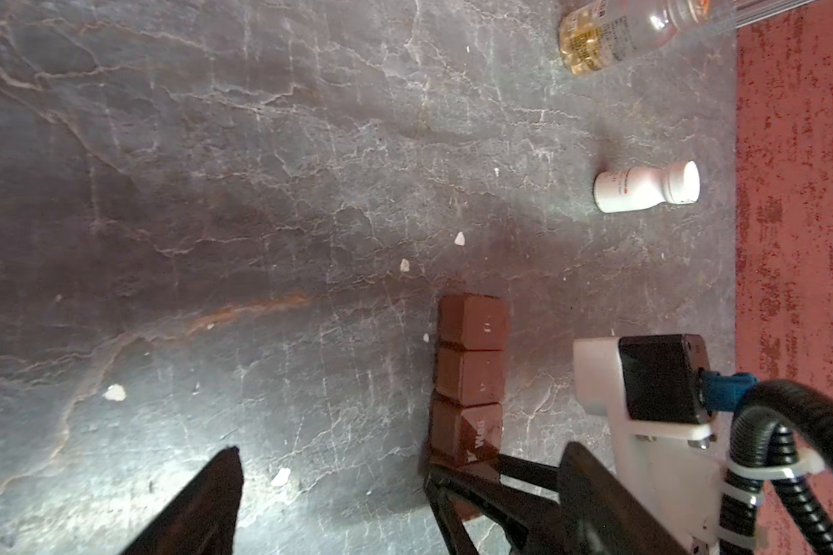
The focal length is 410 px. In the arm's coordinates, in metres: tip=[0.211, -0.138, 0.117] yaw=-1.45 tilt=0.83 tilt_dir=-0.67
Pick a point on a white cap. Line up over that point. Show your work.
White cap: pixel (681, 178)
Spot straight below the gripper: (242, 375)
Offset right in the image ≈ 0.308 m
Offset up in the image ≈ 0.109 m
Image right, in the arm's axes = (cos(yaw), sin(yaw)) = (cos(-1.45), sin(-1.45)) = (0.121, -0.993)
Image up, in the arm's axes = (-sin(yaw), cos(yaw)) = (0.993, 0.121)
Move = offset right × image right + offset up × image up = 0.308 × (0.121, -0.993) + 0.109 × (0.993, 0.121) = (0.146, -0.293) m
New position = tip + move = (0.211, -0.138) + (0.146, -0.293) = (0.357, -0.431) m
Distance to move = √(0.146² + (-0.293)²) = 0.327 m
Lined up before moving (within 0.02 m)? 0.327 ≥ 0.02, so no
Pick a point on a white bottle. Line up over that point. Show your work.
White bottle: pixel (637, 188)
Spot straight below the gripper: (242, 375)
Offset right in the image ≈ 0.308 m
Offset up in the image ≈ 0.106 m
Image right, in the arm's axes = (cos(yaw), sin(yaw)) = (cos(-1.45), sin(-1.45)) = (0.121, -0.993)
Image up, in the arm's axes = (-sin(yaw), cos(yaw)) = (0.993, 0.121)
Move = offset right × image right + offset up × image up = 0.308 × (0.121, -0.993) + 0.106 × (0.993, 0.121) = (0.143, -0.293) m
New position = tip + move = (0.211, -0.138) + (0.143, -0.293) = (0.354, -0.431) m
Distance to move = √(0.143² + (-0.293)²) = 0.326 m
Lined up before moving (within 0.02 m)? 0.326 ≥ 0.02, so no
